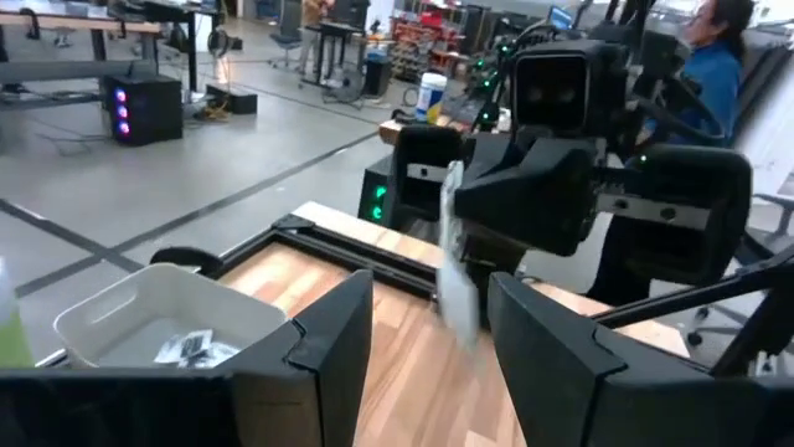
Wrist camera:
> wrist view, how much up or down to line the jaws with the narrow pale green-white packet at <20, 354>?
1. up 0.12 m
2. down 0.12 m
2
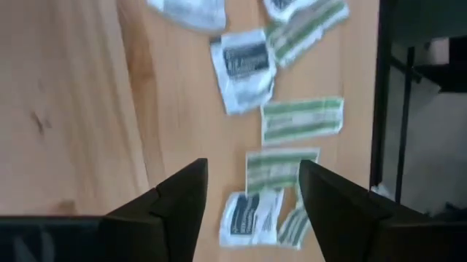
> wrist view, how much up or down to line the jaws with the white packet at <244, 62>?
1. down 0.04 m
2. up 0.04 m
2
